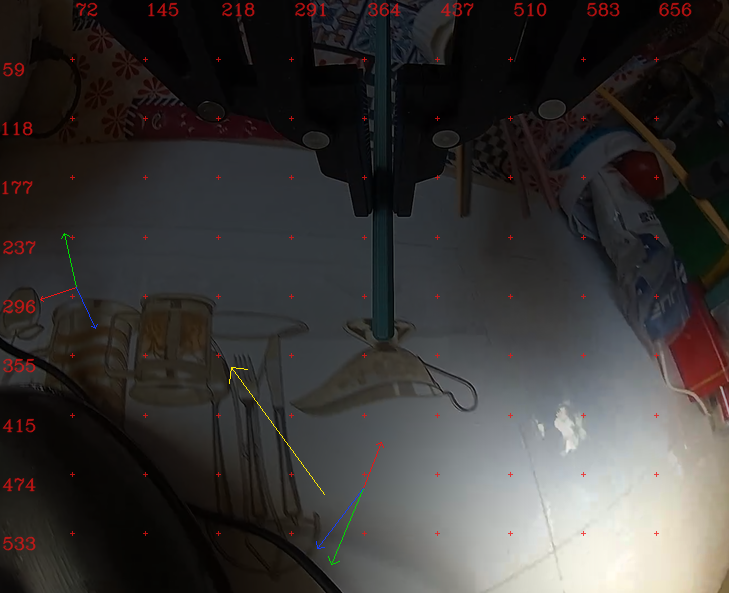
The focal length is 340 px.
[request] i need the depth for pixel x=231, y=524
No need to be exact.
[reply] Around 14 cm
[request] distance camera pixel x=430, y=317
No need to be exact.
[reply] Around 27 cm
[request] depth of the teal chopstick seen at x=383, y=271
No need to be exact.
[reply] Around 13 cm
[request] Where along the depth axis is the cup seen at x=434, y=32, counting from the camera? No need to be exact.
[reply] Around 21 cm
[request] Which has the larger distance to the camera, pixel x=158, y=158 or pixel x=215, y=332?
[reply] Pixel x=158, y=158
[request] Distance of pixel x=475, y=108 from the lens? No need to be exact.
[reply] Around 6 cm
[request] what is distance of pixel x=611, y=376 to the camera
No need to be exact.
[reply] Around 30 cm
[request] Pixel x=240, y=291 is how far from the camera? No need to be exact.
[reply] Around 22 cm
